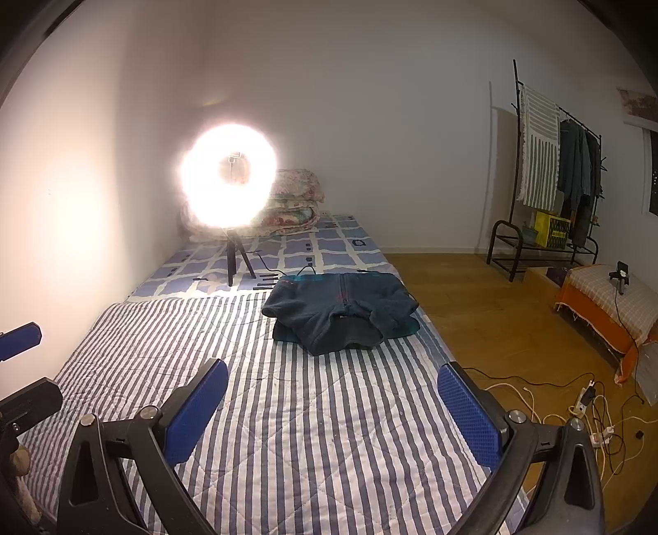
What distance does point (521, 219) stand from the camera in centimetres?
172.0

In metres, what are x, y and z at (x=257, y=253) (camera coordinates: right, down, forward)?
(-0.301, -0.125, 1.020)

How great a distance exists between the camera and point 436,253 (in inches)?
70.84

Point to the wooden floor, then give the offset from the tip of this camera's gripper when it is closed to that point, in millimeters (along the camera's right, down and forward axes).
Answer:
(473, 296), offset (792, 37, 1124)

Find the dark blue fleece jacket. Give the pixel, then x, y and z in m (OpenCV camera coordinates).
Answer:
[341,313], at (0.023, 0.059, 0.505)

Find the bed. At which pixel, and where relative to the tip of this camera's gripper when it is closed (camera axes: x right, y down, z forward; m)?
(123, 329), offset (-0.569, 0.090, 0.392)

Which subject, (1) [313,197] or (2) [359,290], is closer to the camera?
(2) [359,290]

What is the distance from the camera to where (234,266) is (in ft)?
2.664

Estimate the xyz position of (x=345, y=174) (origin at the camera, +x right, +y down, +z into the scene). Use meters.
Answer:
(0.100, -0.717, 1.569)

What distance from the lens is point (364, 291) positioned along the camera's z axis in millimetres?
584

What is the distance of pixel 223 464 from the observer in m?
0.264

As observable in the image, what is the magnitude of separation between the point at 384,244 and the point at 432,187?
55.3cm

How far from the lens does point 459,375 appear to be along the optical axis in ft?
0.317

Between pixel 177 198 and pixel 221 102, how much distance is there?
77.9 cm

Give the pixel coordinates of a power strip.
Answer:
(580,409)

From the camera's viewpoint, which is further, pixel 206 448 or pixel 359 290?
pixel 359 290

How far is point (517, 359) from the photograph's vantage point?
31.93 inches

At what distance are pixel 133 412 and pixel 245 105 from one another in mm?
1699

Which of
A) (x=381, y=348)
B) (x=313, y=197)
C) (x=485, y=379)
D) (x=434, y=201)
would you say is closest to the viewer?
(x=381, y=348)

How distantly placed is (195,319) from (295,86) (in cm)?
152.5

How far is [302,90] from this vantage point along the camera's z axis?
4.206ft
